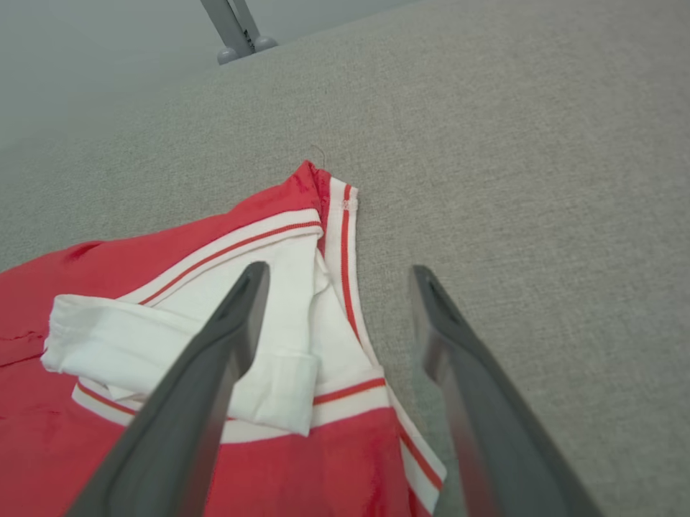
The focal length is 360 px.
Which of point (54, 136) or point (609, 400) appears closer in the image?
point (609, 400)

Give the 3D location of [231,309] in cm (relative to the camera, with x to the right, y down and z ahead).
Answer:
(-2.8, 1.3, 8.6)

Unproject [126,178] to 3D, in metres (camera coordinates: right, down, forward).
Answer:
(-0.169, -0.062, 0.266)

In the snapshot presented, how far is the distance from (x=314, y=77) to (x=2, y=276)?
0.264 metres

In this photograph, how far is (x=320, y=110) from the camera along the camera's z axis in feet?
0.824

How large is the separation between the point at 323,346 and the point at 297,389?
0.022m

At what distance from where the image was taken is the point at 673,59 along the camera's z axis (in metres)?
0.210

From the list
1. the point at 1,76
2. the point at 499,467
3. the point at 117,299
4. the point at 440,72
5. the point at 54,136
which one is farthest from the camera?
the point at 1,76

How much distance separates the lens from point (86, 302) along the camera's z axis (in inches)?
6.53

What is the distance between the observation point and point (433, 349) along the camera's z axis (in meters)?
0.085

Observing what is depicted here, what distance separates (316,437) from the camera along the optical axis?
0.145 m

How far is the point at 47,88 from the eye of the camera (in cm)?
61.1

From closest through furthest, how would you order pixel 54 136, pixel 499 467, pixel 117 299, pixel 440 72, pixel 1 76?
pixel 499 467
pixel 117 299
pixel 440 72
pixel 54 136
pixel 1 76

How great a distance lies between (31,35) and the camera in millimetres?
530

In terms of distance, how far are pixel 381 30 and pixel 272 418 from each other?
12.22 inches

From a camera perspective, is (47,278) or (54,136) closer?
(47,278)

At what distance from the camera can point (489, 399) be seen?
68mm

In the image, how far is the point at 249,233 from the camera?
18.7 centimetres

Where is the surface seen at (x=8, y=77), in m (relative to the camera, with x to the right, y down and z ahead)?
(-0.596, -0.321, 0.583)

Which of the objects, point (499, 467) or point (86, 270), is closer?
point (499, 467)

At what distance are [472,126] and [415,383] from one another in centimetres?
15.4

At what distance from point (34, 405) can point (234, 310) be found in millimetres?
187

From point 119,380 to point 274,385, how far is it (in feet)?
0.220
